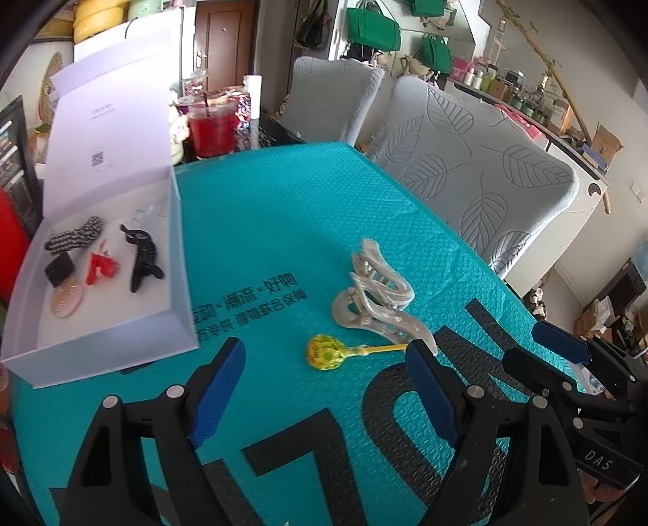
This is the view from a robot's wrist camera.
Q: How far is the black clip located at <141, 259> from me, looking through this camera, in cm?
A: 19.5 centimetres.
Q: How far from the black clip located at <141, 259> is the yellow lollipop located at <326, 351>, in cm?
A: 19.3 centimetres.
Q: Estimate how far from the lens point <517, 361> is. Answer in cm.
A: 10.4 centimetres.
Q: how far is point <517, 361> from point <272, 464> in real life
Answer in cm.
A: 16.8 centimetres.
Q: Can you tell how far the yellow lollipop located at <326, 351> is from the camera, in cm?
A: 16.7 centimetres.
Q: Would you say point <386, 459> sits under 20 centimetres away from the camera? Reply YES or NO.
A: YES.
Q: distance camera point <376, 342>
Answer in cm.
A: 20.1 centimetres.
